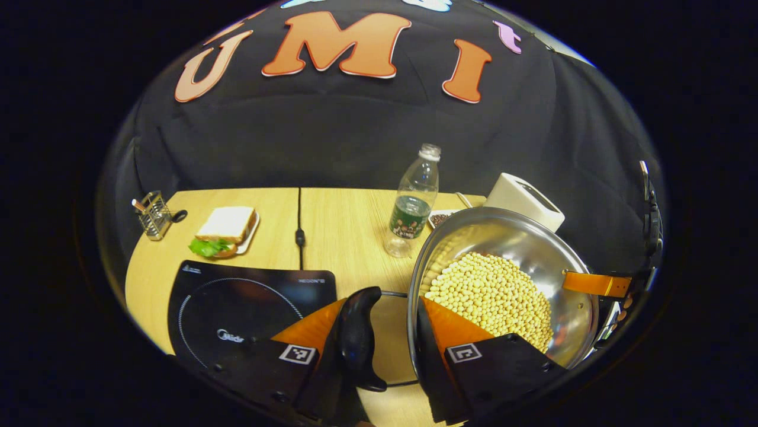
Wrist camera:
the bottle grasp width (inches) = 2.0
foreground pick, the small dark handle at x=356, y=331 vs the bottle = small dark handle
